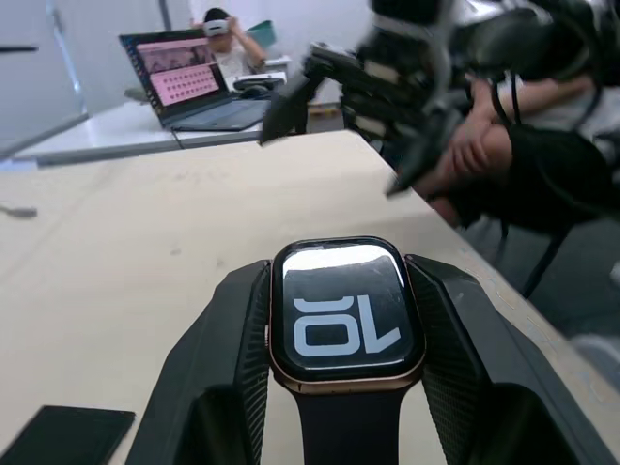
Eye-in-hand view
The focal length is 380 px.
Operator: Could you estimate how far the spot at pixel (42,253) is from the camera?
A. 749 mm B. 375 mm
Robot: B
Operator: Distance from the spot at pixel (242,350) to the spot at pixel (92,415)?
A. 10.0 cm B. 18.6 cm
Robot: B
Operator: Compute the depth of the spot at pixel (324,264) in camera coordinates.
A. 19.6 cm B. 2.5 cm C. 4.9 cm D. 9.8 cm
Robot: D
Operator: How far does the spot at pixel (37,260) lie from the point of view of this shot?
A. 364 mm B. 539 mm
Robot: A
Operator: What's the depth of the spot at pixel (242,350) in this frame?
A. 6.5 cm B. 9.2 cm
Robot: A
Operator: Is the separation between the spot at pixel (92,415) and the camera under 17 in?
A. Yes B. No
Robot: A
